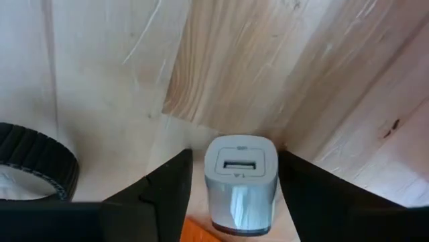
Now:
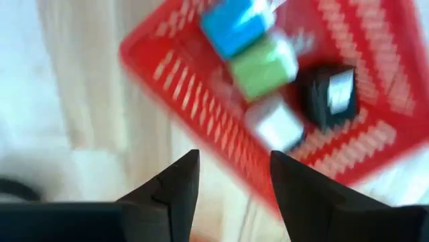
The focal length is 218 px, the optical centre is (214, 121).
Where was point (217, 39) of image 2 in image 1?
out of view
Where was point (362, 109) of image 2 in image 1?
out of view
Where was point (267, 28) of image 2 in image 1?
out of view
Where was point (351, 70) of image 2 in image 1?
out of view
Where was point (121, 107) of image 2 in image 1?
[295, 59]
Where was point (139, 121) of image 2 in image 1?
[308, 95]
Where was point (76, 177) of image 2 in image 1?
[140, 159]
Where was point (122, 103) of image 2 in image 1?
[303, 50]
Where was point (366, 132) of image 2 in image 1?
out of view
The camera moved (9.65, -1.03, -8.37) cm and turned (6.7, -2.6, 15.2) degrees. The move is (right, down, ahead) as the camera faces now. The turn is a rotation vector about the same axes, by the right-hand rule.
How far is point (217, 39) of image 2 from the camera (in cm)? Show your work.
Same point in image 1: out of view, so can't triangulate
Estimated depth: about 11.6 cm
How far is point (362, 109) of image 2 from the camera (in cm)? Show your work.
Same point in image 1: out of view, so can't triangulate
Estimated depth: about 16.6 cm
